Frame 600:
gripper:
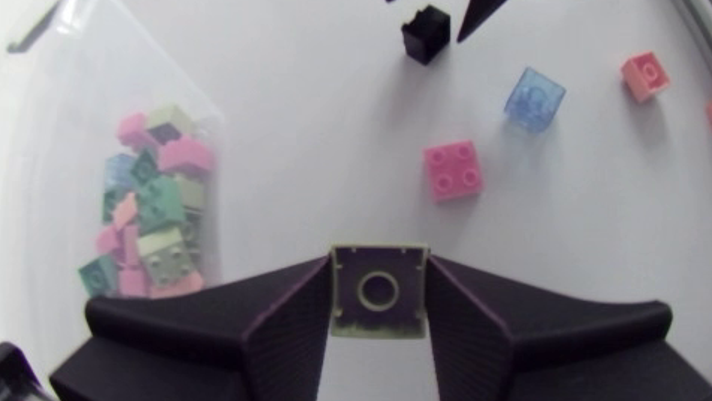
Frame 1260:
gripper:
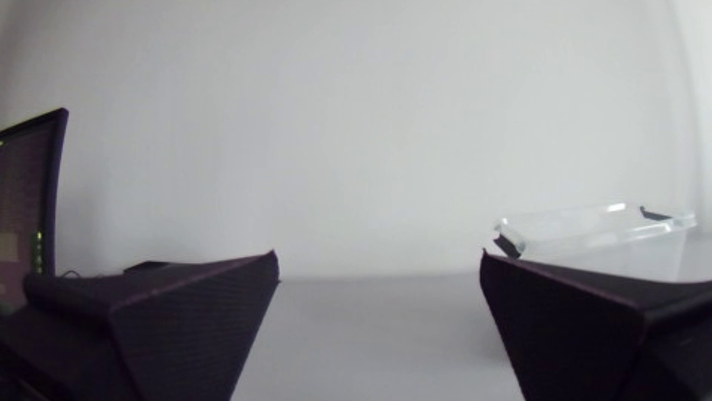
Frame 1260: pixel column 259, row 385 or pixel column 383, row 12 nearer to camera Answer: Pixel column 259, row 385.
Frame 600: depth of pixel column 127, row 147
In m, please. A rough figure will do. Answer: 0.15 meters.
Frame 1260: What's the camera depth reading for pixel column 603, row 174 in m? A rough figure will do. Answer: 0.71 meters.
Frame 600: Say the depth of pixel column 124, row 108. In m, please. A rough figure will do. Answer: 0.14 meters.
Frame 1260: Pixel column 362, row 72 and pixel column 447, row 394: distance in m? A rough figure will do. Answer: 0.70 meters.
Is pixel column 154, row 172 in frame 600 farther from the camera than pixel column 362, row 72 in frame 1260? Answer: No.
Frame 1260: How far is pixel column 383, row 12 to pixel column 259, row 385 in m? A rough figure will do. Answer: 0.82 meters.
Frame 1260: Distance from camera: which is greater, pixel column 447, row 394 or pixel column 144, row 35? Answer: Pixel column 144, row 35.
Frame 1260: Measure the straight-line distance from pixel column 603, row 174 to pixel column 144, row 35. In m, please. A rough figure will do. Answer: 1.43 meters.
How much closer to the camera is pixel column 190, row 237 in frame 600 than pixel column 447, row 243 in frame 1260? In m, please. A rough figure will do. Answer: 0.58 meters.
